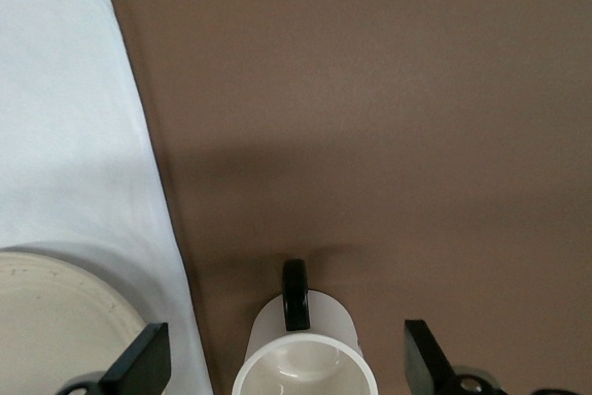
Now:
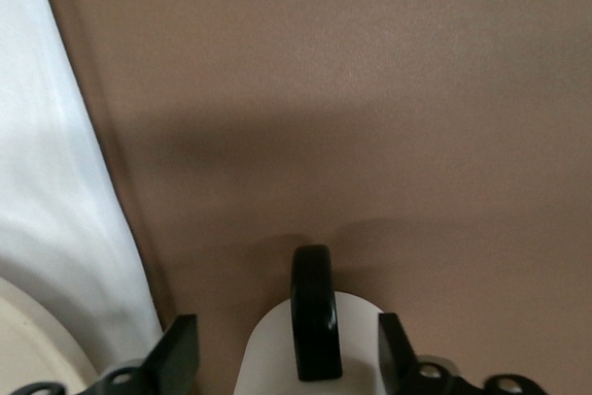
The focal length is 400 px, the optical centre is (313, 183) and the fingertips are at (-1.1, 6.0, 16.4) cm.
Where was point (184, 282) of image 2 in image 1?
[211, 283]
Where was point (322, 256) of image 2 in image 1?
[300, 264]
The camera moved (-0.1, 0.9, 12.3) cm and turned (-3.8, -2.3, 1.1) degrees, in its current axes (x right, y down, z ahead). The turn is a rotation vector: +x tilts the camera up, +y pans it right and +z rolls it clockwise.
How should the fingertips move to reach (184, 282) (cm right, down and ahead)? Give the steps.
Match in image 1: (211, 283)
Lens distortion: small
With the camera's turn undone = (211, 283) rotated by (3.8, 2.3, -1.1) degrees = (231, 256)
Parallax in x = 231 - 184 = 47 px
Pixels from centre = 231 - 313 = -82 px
Depth = (focal length * move right - pixels from centre * move ahead) / parallax = (400 * (-0.1) - (-82) * 12.3) / 47 = (-40 - (-1008.6)) / 47 = 968.6 / 47 = 20.6 cm
Right of the camera = (x - centre x) * depth / focal length = (184 - 313) * 20.6 / 400 = -6.6 cm
Down from the camera = (y - centre y) * depth / focal length = (282 - 183) * 20.6 / 400 = 5.1 cm
From the fingertips = (right, down, depth) - fingertips = (-6.6, 5.1, 20.6) - (-1.1, 6.0, 16.4) = (-5.5, -0.9, 4.2) cm
Between the fingers? no
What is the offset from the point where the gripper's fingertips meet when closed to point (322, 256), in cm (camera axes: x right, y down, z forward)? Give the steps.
Match in image 1: (300, 264)
Lens distortion: small
With the camera's turn undone = (300, 264) rotated by (3.8, 2.3, -1.1) degrees = (317, 237)
Parallax in y = 237 - 256 = -19 px
Pixels from centre = 237 - 183 = 54 px
Depth = (focal length * move down - pixels from centre * move ahead) / parallax = (400 * 0.9 - 54 * 12.3) / (-19) = (360 - 664.2) / (-19) = -304.2 / (-19) = 16.0 cm
Right of the camera = (x - centre x) * depth / focal length = (322 - 313) * 16.0 / 400 = 0.4 cm
Down from the camera = (y - centre y) * depth / focal length = (256 - 183) * 16.0 / 400 = 2.9 cm
From the fingertips = (right, down, depth) - fingertips = (0.4, 2.9, 16.0) - (-1.1, 6.0, 16.4) = (1.5, -3.1, -0.4) cm
Between the fingers? no
